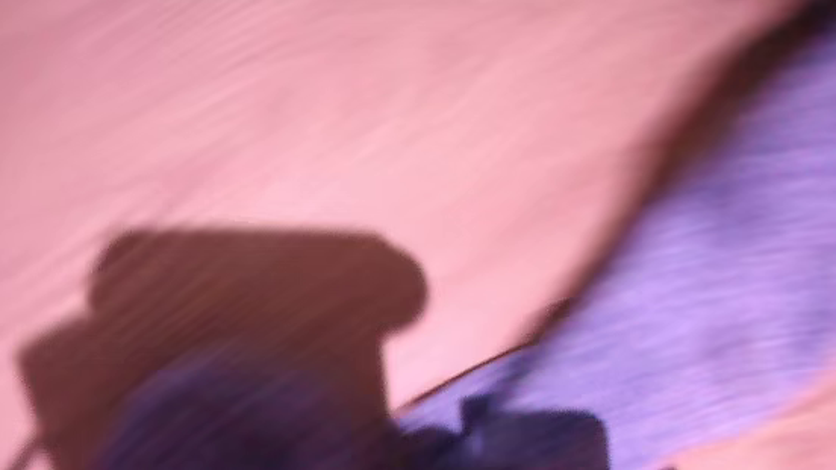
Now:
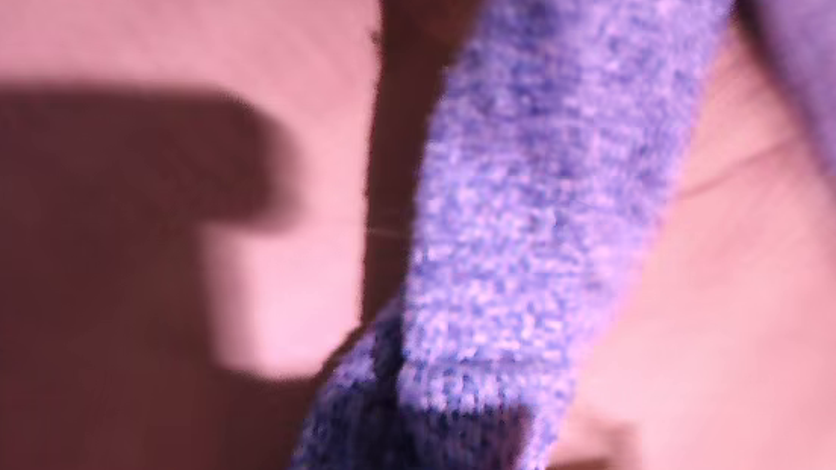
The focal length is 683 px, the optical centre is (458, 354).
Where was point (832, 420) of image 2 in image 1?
out of view
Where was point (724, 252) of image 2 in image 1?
out of view
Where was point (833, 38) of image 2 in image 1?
out of view
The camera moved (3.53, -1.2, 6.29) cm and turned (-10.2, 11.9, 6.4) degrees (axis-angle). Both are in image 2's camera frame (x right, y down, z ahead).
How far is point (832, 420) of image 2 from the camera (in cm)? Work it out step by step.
In image 1: out of view, so can't triangulate
Depth ≈ 18.9 cm
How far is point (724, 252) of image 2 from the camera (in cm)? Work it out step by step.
In image 1: out of view, so can't triangulate
Depth ≈ 18.0 cm
